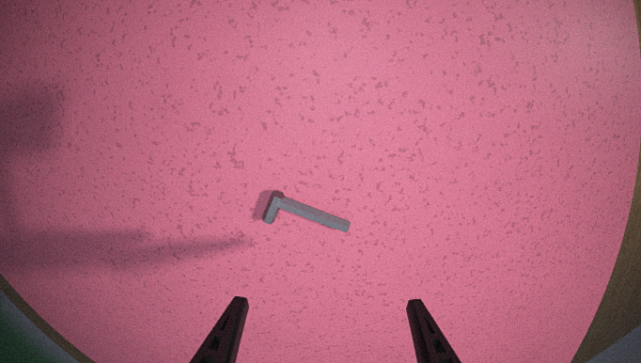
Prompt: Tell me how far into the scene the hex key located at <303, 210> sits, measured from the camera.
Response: 5.7 inches

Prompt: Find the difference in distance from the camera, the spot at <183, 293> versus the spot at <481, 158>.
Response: 2.4 inches

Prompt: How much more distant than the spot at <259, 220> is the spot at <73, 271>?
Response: 1.7 inches

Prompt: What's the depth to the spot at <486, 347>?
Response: 9.2 inches

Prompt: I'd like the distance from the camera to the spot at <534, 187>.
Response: 5.5 inches

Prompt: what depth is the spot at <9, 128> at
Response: 5.1 inches

